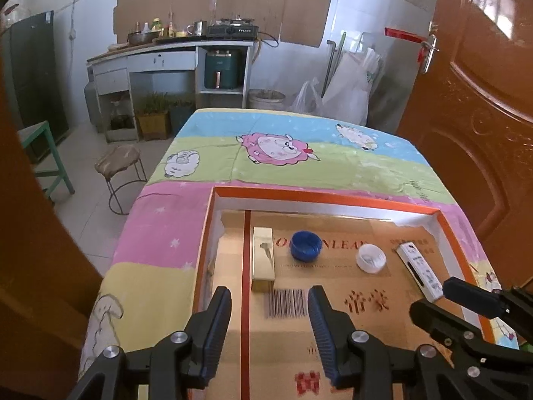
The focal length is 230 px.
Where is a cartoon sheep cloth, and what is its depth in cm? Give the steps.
Position in the image: (266, 148)
Edge pixels: (245, 147), (313, 152)
Size in pixels = √((313 − 245)² + (152 − 147)²) = 68 px
True size ≈ 11.1 cm
Distance = focal length × true size ÷ size in pixels = 230 × 11.1 ÷ 68 = 37.5 cm
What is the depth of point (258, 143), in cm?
36.6
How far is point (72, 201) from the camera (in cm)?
106.4
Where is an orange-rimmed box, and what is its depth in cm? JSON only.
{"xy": [270, 398], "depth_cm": 14.1}
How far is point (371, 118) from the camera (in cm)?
133.2
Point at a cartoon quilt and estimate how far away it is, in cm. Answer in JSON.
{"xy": [145, 301], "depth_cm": 17.5}
